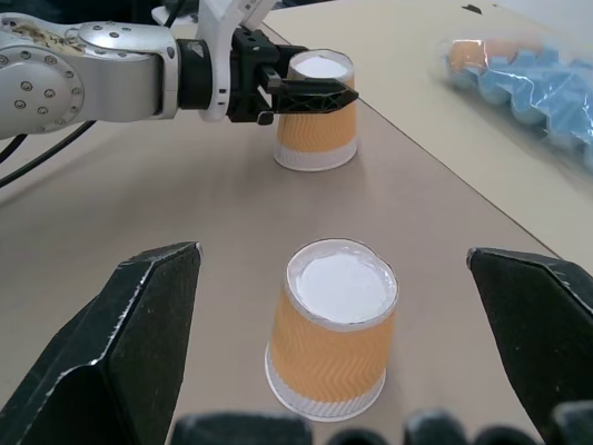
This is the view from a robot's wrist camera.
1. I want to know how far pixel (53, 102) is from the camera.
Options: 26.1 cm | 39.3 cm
26.1 cm
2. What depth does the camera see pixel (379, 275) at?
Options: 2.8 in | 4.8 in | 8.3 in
8.3 in
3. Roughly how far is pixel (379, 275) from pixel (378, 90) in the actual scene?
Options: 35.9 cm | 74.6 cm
35.9 cm
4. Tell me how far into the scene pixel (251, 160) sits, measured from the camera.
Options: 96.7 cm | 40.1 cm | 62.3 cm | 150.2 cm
40.1 cm
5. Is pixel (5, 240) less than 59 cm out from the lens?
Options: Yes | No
Yes
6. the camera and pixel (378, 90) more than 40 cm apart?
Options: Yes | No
Yes
